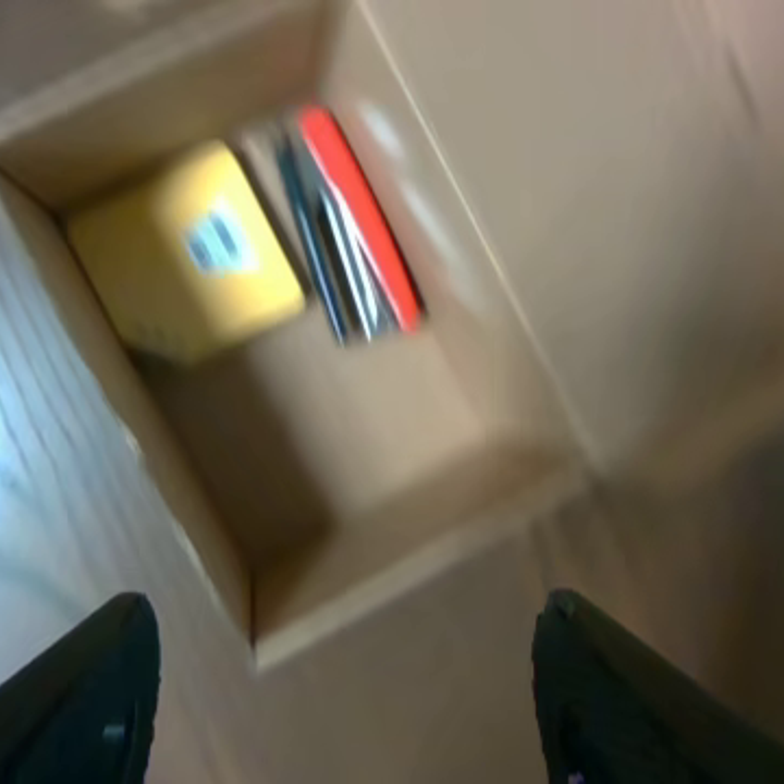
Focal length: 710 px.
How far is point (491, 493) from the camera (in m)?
0.26
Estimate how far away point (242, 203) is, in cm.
30.8
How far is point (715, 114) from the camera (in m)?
0.26
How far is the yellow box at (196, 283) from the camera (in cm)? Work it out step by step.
Physical size: about 7.8 cm
Edge pixels: (145, 184), (228, 345)
Size in the image = sqrt((228 - 145)^2 + (345 - 184)^2) = 181 px
Distance from the camera = focal length * physical size / size in the image = 710 * 7.8 / 181 = 30.6 cm
